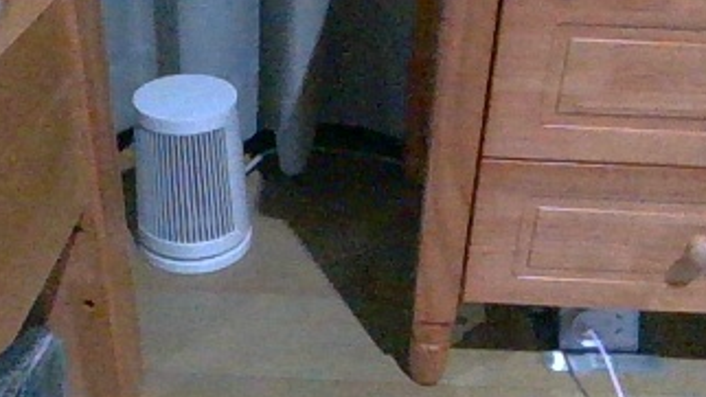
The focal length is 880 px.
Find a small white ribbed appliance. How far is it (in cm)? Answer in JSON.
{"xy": [194, 216], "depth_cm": 97.2}
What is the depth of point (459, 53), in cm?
64.2
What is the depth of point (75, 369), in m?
0.746
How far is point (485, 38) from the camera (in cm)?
63.3
